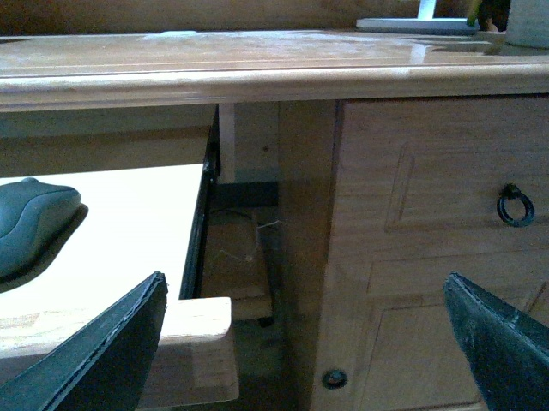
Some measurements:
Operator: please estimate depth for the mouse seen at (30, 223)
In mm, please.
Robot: 195 mm
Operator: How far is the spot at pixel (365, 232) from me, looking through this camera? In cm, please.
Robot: 39.7 cm
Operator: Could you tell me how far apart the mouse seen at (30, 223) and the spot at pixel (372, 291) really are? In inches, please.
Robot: 15.3 in
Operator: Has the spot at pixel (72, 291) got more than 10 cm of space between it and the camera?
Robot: yes
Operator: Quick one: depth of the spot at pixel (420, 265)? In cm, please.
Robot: 43.4 cm
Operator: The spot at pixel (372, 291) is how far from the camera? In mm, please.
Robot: 455 mm
